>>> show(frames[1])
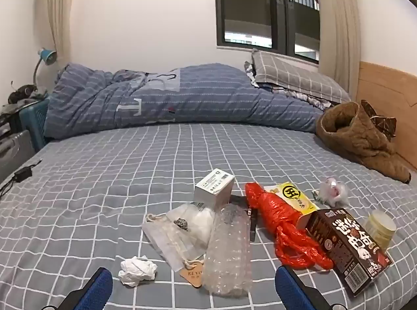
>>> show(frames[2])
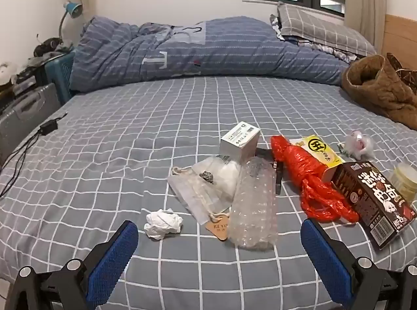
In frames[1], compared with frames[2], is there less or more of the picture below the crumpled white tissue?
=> less
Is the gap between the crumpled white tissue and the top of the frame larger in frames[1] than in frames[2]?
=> yes
